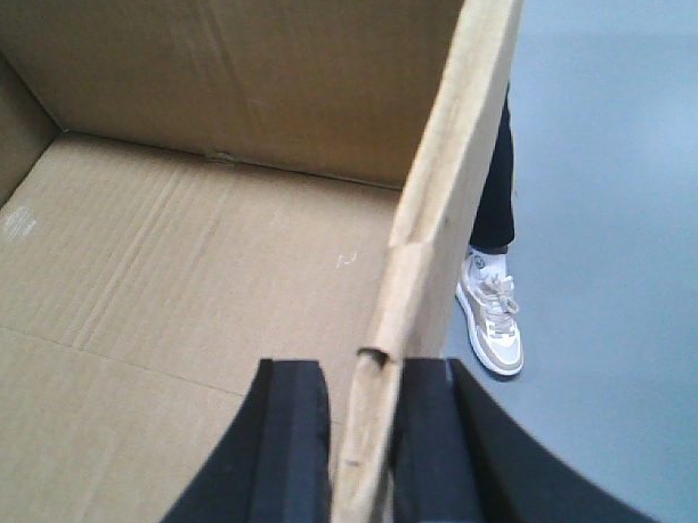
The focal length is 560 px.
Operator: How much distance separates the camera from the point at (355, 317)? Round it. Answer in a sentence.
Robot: I'd estimate 33 cm.
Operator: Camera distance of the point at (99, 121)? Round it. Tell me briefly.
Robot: About 38 cm from the camera.
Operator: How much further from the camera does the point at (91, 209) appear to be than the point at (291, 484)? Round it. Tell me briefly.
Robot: 29 cm, approximately.
